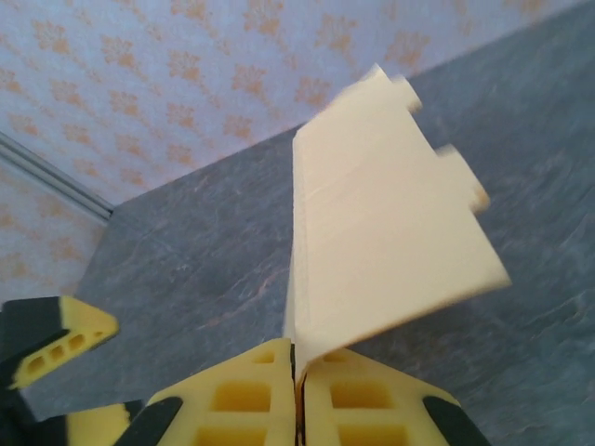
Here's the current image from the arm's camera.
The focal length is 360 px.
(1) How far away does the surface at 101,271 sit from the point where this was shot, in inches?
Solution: 26.1 inches
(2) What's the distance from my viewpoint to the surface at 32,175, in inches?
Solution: 28.1 inches
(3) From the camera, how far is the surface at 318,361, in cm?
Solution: 7.7 centimetres
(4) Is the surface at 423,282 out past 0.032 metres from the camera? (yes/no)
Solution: yes
